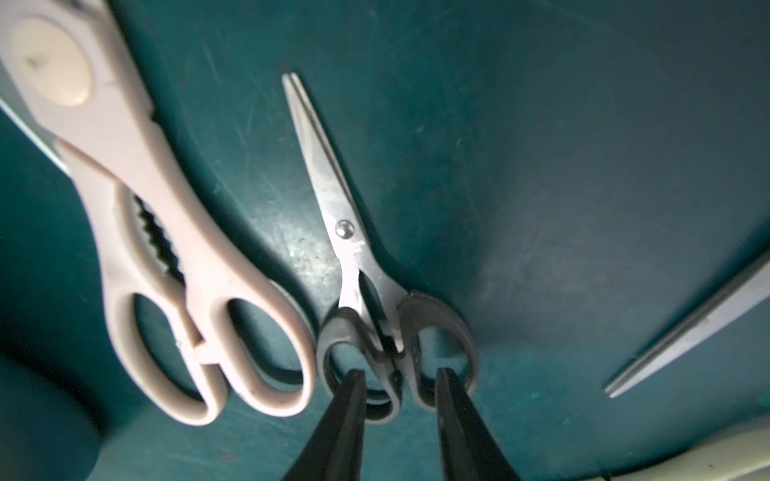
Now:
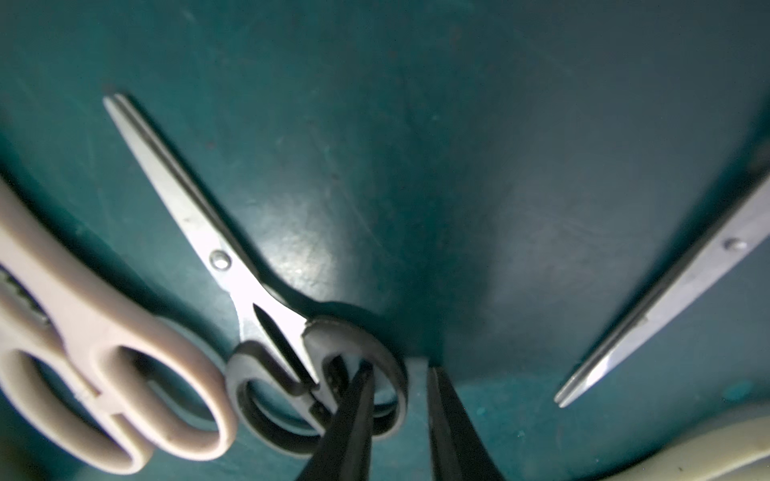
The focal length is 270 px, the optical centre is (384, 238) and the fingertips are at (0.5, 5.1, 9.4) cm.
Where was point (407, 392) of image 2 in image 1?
[477, 369]
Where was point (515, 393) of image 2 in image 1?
[570, 380]
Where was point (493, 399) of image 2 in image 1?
[549, 385]
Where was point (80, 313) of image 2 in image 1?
[211, 265]
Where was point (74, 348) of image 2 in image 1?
[194, 297]
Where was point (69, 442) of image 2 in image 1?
[151, 388]
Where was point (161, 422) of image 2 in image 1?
[248, 376]
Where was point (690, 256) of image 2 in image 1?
[754, 268]
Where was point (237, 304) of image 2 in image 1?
[344, 272]
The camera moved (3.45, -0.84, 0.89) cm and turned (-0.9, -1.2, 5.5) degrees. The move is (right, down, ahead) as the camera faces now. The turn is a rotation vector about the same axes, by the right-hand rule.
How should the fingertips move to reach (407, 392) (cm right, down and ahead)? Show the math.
In image 1: (477, 369)
Lens distortion: small
With the camera's turn undone = (477, 369) rotated by (0.9, 1.2, -5.5) degrees = (495, 355)
Disparity in x = 495 - 407 = 88 px
Pixels from centre = 495 - 384 = 111 px
Depth = (focal length × move right - pixels from centre × move ahead) / disparity = (270 × 3.45 - 111 × 0.89) / 88 = (931.5 - 98.79) / 88 = 832.71 / 88 = 9.5 cm
Right of the camera ≈ 0.8 cm
Down from the camera ≈ 5.0 cm
Offset = (right, down, depth) - fingertips = (0.8, 5.0, 9.5) - (0.5, 5.1, 9.4) = (0.3, -0.1, 0.1) cm
Between the fingers? yes
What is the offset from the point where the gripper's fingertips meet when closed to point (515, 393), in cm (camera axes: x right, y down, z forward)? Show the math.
In image 1: (570, 380)
Lens distortion: small
With the camera's turn undone = (570, 380) rotated by (0.9, 1.2, -5.5) degrees = (590, 358)
Disparity in x = 590 - 515 = 75 px
Pixels from centre = 590 - 384 = 206 px
Depth = (focal length × move right - pixels from centre × move ahead) / disparity = (270 × 3.45 - 206 × 0.89) / 75 = (931.5 - 183.34) / 75 = 748.16 / 75 = 10.0 cm
Right of the camera ≈ 4.9 cm
Down from the camera ≈ 5.4 cm
Offset = (right, down, depth) - fingertips = (4.9, 5.4, 10.0) - (0.5, 5.1, 9.4) = (4.4, 0.3, 0.6) cm
Between the fingers? maybe
